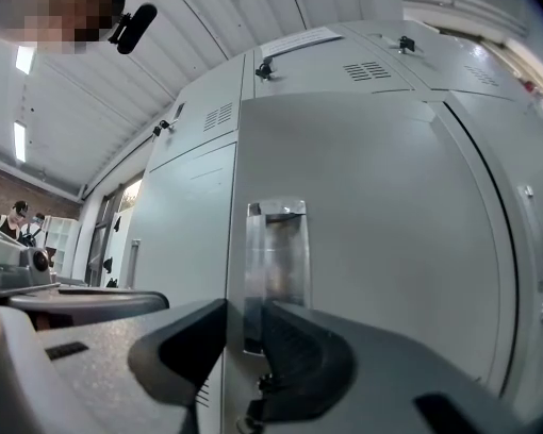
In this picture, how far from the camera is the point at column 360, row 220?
12.7 centimetres.
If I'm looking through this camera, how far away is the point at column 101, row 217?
209.0 centimetres.
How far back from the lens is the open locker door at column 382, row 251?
12.1 centimetres.
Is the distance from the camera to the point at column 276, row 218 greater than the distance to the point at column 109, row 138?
No.
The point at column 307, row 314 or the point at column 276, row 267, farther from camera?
The point at column 276, row 267.
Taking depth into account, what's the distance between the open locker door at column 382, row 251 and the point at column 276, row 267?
9.0 centimetres.
